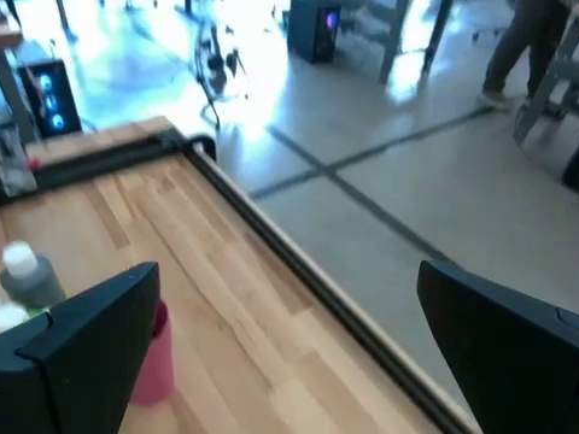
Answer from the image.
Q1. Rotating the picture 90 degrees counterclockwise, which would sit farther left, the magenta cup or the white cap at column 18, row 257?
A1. the white cap

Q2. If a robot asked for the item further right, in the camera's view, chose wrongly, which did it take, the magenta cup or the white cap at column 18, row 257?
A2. the white cap

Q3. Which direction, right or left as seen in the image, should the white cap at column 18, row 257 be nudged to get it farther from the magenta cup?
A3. left

